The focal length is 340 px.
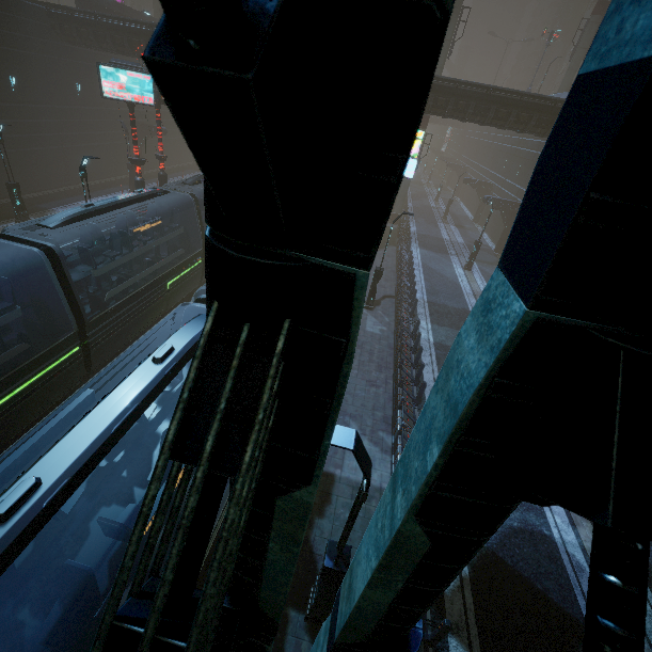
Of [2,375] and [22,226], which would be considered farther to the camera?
[22,226]

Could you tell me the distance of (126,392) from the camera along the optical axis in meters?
5.20

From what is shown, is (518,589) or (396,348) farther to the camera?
(396,348)

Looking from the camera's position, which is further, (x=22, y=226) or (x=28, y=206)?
(x=28, y=206)

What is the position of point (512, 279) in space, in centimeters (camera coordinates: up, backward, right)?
(14, -100, 54)

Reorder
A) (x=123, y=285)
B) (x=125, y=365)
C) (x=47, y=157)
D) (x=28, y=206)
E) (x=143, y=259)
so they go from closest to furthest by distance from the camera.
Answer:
(x=123, y=285)
(x=125, y=365)
(x=143, y=259)
(x=28, y=206)
(x=47, y=157)

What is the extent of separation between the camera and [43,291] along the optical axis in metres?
10.1

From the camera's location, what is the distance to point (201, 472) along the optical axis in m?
0.90

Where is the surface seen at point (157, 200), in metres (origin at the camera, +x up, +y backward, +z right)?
(6.28, -16.80, -8.39)

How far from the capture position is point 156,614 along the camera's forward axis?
831 millimetres

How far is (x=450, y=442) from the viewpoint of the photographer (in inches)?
44.8

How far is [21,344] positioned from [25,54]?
26.7 metres

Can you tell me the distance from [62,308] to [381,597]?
12131mm

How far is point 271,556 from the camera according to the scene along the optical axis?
179cm

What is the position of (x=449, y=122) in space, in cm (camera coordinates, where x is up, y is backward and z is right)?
(4075, -6828, 2471)

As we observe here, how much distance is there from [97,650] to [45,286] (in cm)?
1221

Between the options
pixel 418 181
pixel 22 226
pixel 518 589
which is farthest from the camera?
pixel 418 181

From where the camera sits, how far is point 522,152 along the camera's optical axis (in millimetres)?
35485

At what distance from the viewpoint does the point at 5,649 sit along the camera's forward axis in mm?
4189

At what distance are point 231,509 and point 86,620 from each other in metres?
5.31

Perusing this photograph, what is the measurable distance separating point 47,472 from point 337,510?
7554 millimetres

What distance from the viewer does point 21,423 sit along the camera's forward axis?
9926 mm

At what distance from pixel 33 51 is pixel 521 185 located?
4233 cm
